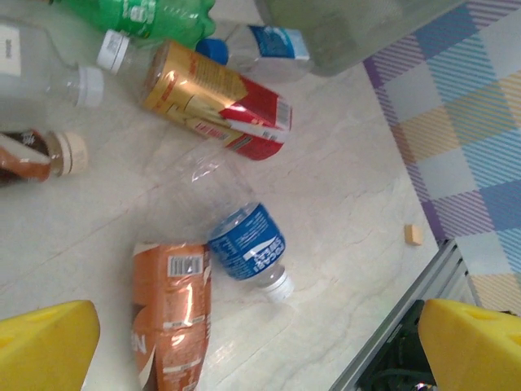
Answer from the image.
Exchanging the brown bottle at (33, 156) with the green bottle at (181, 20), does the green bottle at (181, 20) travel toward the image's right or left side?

left

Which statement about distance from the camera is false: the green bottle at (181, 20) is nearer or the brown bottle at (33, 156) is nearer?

the green bottle is nearer

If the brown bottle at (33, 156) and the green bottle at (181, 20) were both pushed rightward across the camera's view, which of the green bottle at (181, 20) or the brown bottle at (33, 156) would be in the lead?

the green bottle

